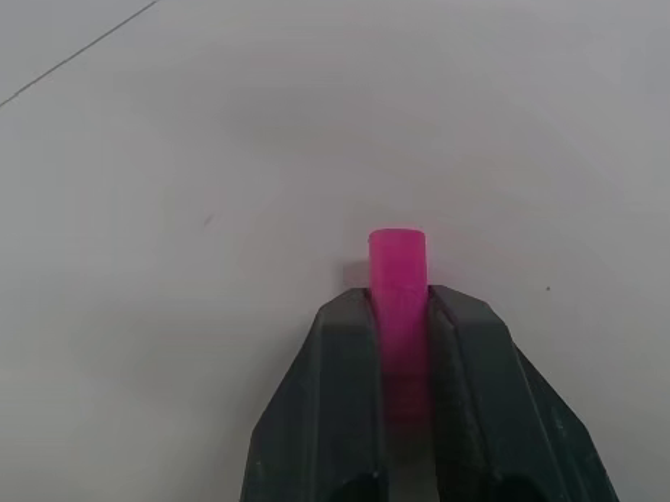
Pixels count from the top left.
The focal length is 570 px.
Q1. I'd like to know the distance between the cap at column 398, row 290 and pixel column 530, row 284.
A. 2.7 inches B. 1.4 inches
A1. B

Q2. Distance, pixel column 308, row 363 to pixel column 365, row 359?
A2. 0.3 inches

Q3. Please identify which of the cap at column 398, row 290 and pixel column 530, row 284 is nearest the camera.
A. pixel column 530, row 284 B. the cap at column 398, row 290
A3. B

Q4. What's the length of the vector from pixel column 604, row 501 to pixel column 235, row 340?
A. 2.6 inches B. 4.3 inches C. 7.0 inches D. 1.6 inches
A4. A

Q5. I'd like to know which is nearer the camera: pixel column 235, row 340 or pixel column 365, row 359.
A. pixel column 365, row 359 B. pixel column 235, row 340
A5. A

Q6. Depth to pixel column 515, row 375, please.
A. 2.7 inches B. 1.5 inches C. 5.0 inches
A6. A

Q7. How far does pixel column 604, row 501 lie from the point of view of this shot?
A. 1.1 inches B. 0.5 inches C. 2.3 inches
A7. C

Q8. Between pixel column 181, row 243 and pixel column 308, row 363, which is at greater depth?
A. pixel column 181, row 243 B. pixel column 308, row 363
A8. A

